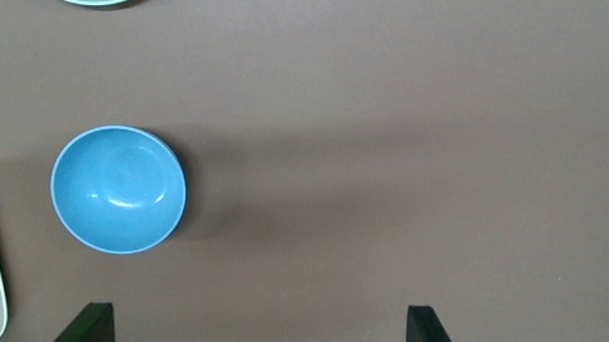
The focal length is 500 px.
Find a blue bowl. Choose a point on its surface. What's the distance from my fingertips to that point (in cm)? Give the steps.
Where the fingertips would meet: pixel (263, 316), depth ≈ 16.4 cm
Blue bowl: pixel (119, 188), depth ≈ 54.0 cm
Forward = object depth - fingertip depth = 54.0 - 16.4 = 37.6 cm
Right of the fingertips ≈ -18.0 cm
Down from the fingertips ≈ 0.4 cm
Straight-line distance = √(forward² + right² + down²) = √(37.6² + (-18.0)² + 0.4²) = 41.7 cm
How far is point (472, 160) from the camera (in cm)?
55.6
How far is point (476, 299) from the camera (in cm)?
58.7
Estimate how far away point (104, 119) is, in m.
0.539
